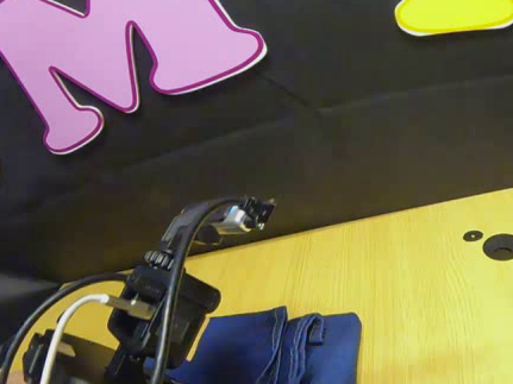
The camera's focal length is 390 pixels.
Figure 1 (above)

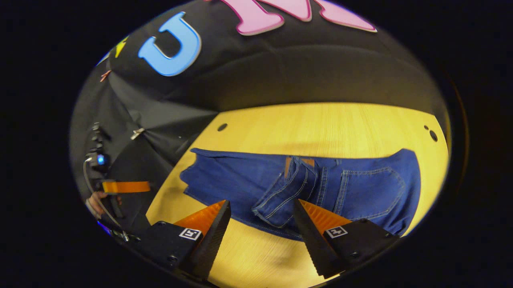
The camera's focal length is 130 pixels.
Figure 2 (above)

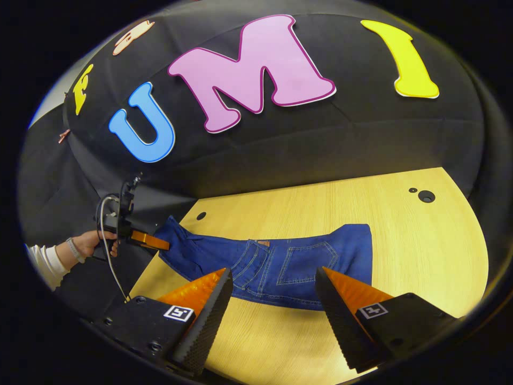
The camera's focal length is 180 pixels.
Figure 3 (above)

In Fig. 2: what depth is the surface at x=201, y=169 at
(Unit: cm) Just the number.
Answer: 37.7
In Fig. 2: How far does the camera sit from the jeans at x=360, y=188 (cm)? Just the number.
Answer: 15.3
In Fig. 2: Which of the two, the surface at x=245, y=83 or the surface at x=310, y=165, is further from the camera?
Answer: surface at x=245, y=83
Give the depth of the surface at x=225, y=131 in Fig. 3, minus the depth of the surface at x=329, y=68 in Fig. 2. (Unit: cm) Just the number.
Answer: 23.2
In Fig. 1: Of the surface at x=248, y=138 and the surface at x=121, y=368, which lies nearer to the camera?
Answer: surface at x=121, y=368
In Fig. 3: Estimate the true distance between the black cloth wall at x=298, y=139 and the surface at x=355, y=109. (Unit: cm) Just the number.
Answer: 18.5
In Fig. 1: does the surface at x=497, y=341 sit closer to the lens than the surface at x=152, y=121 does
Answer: yes
